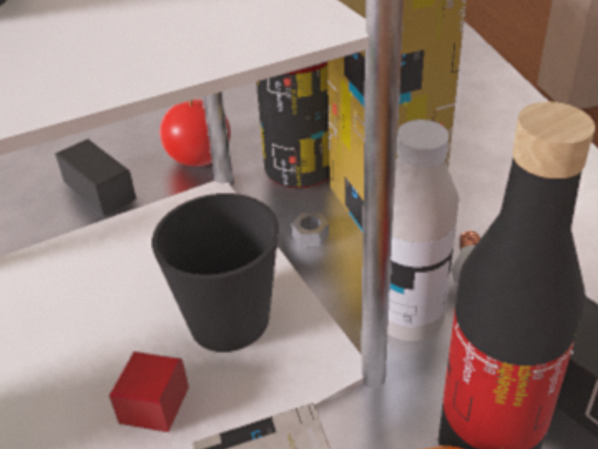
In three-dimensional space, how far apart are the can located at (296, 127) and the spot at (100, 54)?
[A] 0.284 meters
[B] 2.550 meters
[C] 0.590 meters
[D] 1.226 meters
A
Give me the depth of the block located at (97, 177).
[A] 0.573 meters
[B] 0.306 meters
A
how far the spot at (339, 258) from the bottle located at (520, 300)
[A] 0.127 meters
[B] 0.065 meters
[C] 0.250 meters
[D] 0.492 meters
C
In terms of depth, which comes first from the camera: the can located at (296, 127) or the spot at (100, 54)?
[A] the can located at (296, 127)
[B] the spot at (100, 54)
B
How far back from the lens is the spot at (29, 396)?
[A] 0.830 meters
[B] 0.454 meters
B
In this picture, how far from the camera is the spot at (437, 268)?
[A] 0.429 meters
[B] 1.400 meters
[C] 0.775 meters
A
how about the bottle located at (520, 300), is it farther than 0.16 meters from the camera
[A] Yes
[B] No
A
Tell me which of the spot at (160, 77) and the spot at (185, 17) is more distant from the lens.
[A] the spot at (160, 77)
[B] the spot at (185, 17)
B
